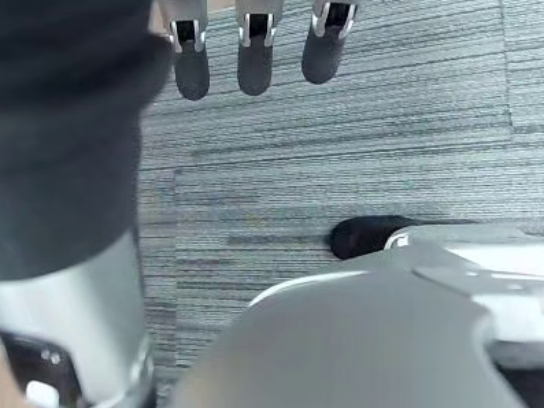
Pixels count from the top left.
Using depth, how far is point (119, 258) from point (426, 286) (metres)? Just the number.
0.100
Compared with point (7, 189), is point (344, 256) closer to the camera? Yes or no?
No.
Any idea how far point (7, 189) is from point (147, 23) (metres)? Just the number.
0.030
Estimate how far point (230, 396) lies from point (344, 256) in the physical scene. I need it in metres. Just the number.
0.521
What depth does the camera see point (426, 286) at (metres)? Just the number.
0.136
